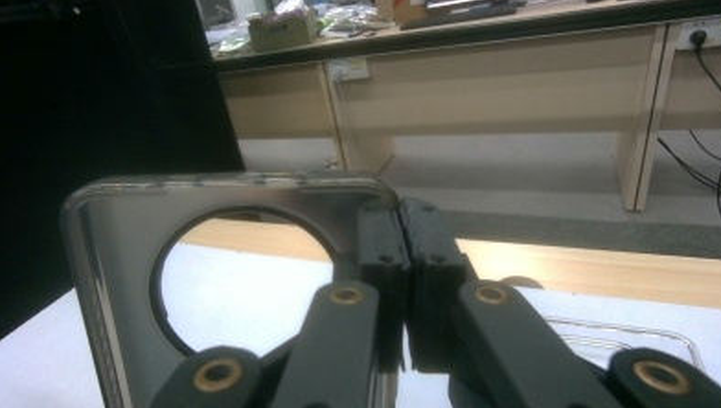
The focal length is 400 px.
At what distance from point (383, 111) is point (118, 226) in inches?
64.93

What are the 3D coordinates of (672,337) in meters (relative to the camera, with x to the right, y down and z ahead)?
(0.244, 0.105, 0.312)

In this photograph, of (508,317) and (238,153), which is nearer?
(508,317)

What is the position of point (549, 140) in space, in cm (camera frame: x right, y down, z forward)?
(105.1, -35.4, 222.5)

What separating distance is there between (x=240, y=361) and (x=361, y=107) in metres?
1.75

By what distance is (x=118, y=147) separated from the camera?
131.9cm

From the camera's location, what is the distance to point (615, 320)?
0.33 m

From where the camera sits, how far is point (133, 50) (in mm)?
1283

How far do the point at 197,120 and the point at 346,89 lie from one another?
636 mm

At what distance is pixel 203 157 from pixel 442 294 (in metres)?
1.53

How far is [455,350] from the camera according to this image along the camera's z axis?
0.08 m

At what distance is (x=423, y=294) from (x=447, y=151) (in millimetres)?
2310

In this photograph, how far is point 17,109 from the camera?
1.03 m

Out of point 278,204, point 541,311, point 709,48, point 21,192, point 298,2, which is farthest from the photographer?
point 298,2

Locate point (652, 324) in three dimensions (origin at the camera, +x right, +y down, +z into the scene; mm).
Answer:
(238, 98, 324)

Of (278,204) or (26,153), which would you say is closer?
(278,204)

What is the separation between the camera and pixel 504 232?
155.3 cm

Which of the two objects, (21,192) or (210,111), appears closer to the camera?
(21,192)

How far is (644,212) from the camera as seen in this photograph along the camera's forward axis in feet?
4.95

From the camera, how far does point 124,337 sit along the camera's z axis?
14.7 cm

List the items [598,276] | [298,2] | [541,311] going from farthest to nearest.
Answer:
[298,2]
[598,276]
[541,311]

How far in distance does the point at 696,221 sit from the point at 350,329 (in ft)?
5.88

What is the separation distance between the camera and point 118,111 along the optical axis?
1326 mm
